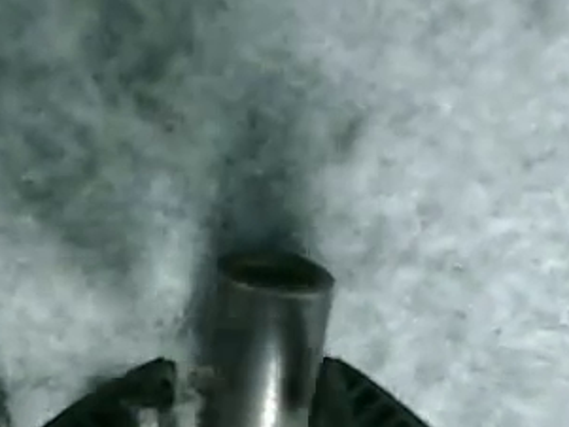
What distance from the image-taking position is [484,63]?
12.8 cm

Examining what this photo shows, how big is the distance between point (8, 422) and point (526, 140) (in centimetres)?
9.3

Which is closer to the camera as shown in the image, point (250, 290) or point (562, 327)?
point (250, 290)

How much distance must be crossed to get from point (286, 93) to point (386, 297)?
0.037 metres

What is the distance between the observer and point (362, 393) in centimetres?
12.1

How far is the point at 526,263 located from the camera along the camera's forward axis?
137 mm

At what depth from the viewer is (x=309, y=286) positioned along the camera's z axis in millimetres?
123

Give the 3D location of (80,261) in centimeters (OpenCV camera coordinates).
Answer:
(-3.2, 0.7, 13.1)

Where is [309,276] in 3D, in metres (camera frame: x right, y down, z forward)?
(0.004, 0.009, 0.126)

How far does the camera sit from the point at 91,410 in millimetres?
108

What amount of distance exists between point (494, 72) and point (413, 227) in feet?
0.086

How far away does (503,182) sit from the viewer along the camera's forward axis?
0.133m

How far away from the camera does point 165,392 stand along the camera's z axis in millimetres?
113

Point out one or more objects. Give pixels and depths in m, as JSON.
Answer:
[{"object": "steel sleeve", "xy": [265, 378], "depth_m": 0.122}]

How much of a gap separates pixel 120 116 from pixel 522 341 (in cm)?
7.4

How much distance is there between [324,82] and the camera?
126 mm
